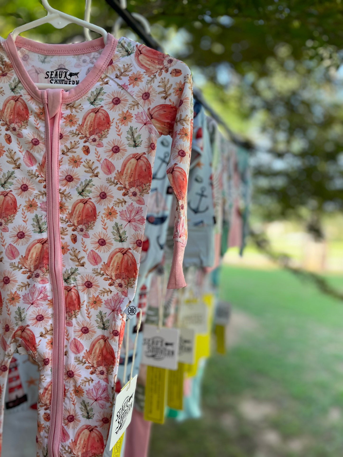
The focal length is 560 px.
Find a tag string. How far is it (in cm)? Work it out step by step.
Pixel: (135, 348)
Edges: (127, 389), (141, 311)
Span in the image = √((141 − 127)² + (389 − 311)²) = 79 px
Actual span ≈ 8.1 cm
Distance = focal length × actual span / span in the image = 560 × 8.1 / 79 = 57.4 cm
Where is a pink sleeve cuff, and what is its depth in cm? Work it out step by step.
Pixel: (177, 268)
Edges: (175, 288), (178, 242)
Span in the image = √((178 − 175)² + (288 − 242)²) = 46 px
Actual span ≈ 4.3 cm
Distance = focal length × actual span / span in the image = 560 × 4.3 / 46 = 52.3 cm
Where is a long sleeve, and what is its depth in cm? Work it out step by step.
Pixel: (162, 118)
Edges: (148, 47), (185, 285)
Span in the image = √((185 − 148)² + (285 − 47)²) = 241 px
Actual span ≈ 22.5 cm
Distance = focal length × actual span / span in the image = 560 × 22.5 / 241 = 52.3 cm
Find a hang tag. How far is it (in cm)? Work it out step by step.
Pixel: (122, 411)
Edges: (110, 449), (136, 375)
Span in the image = √((136 − 110)² + (449 − 375)²) = 78 px
Actual span ≈ 7.5 cm
Distance = focal length × actual span / span in the image = 560 × 7.5 / 78 = 53.8 cm
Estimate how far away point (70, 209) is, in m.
0.547
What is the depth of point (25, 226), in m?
0.545
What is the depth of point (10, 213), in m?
0.546
